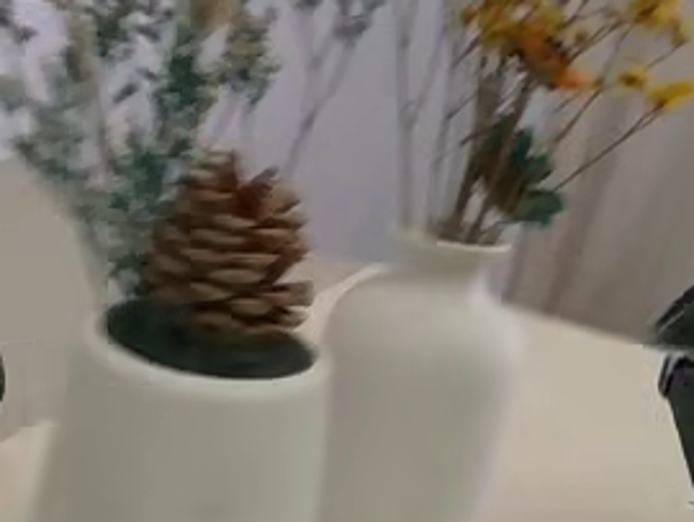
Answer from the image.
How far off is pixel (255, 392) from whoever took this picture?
21.2 centimeters.
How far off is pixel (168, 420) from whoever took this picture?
20.4 centimeters.
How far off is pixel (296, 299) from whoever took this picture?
23.0 centimeters.
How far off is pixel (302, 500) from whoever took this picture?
23.1 centimeters.
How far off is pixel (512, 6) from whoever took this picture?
36.5 centimeters.
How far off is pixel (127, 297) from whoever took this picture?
22.4 centimeters.
